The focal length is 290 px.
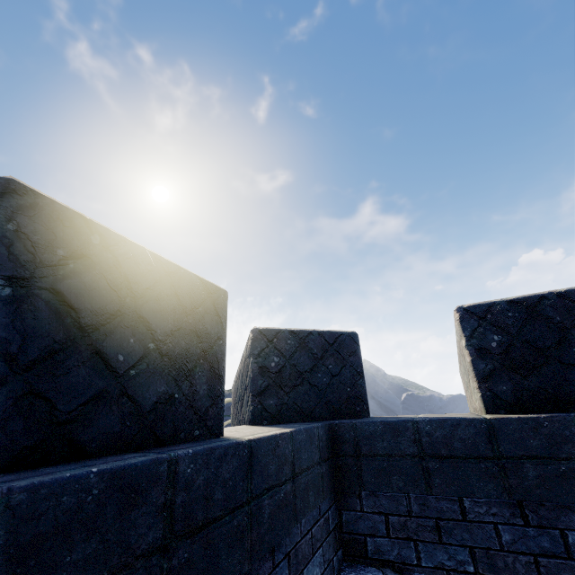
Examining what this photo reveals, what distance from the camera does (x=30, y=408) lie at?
95 cm

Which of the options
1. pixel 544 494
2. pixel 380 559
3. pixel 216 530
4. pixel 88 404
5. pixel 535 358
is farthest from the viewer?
pixel 535 358

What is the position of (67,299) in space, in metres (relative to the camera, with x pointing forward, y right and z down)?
(1.12, -0.86, 0.05)

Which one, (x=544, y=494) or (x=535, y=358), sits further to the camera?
(x=535, y=358)

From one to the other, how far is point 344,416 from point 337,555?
1128 mm

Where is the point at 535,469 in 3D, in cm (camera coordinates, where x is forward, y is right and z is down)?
(202, 174, 128)

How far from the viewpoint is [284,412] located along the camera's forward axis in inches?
114

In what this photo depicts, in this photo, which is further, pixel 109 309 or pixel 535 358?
pixel 535 358

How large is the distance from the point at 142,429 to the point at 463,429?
2307 mm

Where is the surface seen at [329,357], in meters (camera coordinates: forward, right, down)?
(3.30, 0.48, 0.80)

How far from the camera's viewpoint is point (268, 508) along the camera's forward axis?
1.55m

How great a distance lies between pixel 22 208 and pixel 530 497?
3.30 meters

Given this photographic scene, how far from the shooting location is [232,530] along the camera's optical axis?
4.19 ft

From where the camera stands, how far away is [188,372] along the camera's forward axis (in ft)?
5.28

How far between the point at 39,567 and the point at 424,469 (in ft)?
8.04

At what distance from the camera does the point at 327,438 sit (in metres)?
2.55

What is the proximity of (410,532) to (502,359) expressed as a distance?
62.8 inches

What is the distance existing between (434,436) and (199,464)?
1.98 meters

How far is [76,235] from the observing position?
1209 mm

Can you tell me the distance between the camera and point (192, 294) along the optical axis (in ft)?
5.83

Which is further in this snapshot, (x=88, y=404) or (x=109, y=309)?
(x=109, y=309)

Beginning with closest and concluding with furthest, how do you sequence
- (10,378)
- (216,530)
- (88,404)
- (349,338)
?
(10,378), (88,404), (216,530), (349,338)

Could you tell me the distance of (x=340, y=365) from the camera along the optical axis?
331cm
